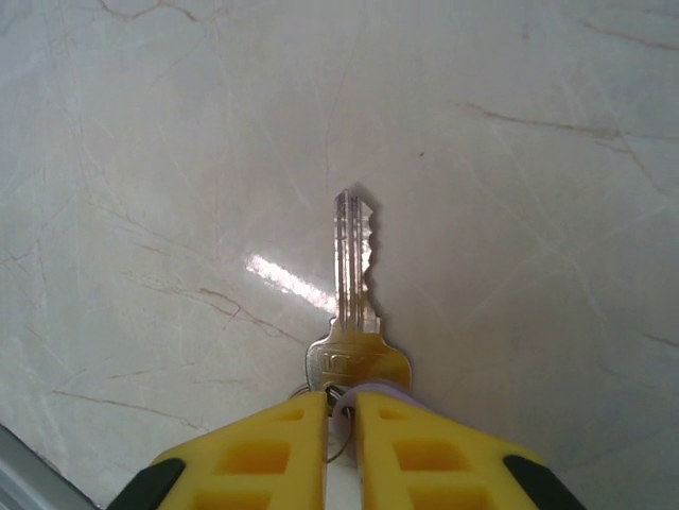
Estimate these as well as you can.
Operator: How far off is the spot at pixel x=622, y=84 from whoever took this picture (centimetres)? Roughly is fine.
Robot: 7 cm
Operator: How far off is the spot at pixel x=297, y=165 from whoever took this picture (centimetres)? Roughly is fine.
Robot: 9 cm
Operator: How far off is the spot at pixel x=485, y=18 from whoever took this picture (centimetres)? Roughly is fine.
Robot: 8 cm
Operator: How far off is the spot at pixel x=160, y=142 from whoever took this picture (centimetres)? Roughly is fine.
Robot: 11 cm
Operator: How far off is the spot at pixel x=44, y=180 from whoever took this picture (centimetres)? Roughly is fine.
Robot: 12 cm
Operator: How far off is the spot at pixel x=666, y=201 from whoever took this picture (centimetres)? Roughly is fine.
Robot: 7 cm
